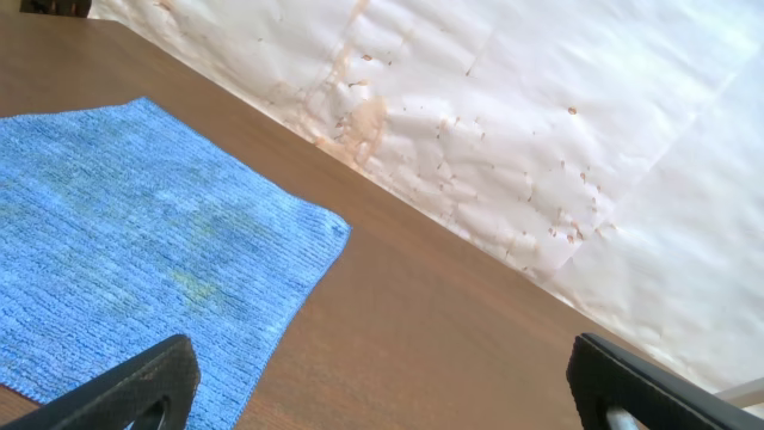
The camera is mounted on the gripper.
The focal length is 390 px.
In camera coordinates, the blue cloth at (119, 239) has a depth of 0.297 meters.
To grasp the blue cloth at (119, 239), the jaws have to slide left.
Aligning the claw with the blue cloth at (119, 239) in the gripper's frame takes 0.208 meters to the left and 0.074 meters down.
